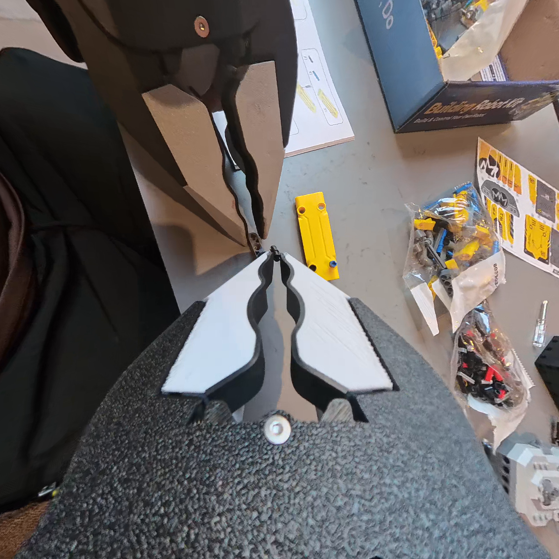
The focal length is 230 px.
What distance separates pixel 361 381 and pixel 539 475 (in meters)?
0.292

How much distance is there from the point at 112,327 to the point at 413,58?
0.374m

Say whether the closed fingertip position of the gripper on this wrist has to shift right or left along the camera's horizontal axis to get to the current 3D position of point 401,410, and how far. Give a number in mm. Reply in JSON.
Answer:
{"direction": "right", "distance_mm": 31}

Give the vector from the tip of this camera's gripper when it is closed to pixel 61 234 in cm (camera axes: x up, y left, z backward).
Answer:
(3.0, 21.2, -7.6)

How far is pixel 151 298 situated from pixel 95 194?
0.129 m

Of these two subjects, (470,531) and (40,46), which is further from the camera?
(40,46)

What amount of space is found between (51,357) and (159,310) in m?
0.091

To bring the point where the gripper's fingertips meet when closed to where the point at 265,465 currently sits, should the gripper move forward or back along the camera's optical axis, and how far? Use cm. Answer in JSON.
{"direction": "back", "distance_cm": 10.7}

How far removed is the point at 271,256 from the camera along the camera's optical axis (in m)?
0.138

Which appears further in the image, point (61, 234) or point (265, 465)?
point (61, 234)

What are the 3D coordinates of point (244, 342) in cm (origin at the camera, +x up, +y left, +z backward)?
(-2.1, 1.2, -7.8)

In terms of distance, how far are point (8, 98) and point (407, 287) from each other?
1.433 feet

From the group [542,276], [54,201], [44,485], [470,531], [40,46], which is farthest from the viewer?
[40,46]

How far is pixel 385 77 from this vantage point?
23.7 cm

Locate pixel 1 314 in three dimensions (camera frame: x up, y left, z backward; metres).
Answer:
(-0.027, 0.218, -0.184)

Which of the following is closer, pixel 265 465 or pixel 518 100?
pixel 265 465

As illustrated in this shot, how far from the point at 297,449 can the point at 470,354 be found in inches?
10.61

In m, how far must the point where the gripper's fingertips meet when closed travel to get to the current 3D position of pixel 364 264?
0.102

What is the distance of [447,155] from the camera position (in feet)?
0.883

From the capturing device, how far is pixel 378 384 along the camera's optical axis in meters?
0.065

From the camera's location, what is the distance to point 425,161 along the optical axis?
0.842 ft

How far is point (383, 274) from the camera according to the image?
223mm

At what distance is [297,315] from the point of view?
0.104m

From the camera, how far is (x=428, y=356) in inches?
9.01

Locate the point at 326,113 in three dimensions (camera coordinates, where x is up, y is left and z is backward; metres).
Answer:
(0.155, -0.044, -0.220)

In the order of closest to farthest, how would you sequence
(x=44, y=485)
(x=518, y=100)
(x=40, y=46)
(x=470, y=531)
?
1. (x=470, y=531)
2. (x=44, y=485)
3. (x=518, y=100)
4. (x=40, y=46)

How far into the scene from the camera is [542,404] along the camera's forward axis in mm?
275
